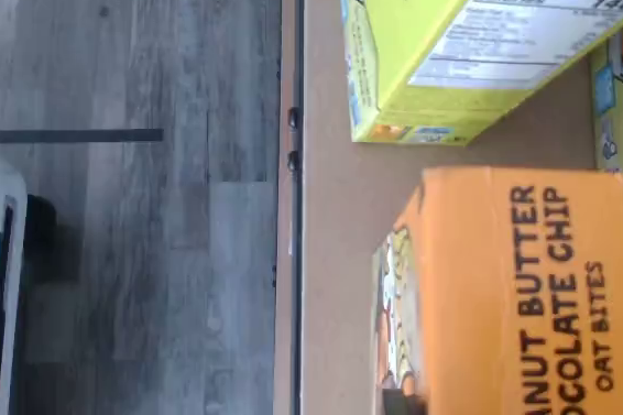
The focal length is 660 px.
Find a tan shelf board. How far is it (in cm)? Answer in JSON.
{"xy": [328, 218], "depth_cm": 26.3}
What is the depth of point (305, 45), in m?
0.282
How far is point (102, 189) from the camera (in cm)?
95.6
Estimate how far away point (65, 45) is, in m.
1.002
